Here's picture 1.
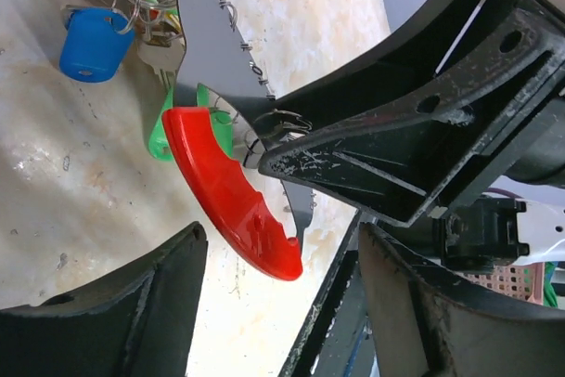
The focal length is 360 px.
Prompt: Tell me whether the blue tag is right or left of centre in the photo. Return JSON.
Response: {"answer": "left"}

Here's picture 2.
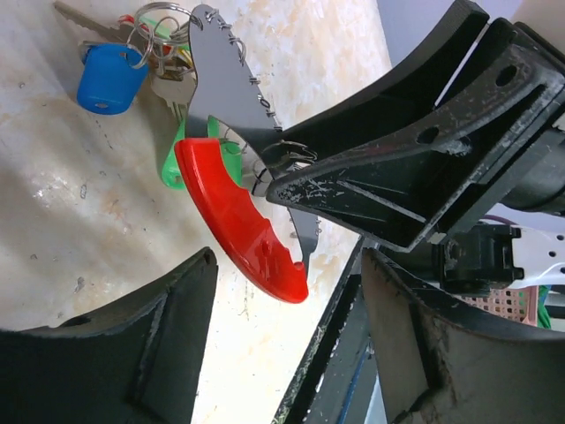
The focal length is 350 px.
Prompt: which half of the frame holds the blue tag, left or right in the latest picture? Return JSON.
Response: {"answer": "left"}

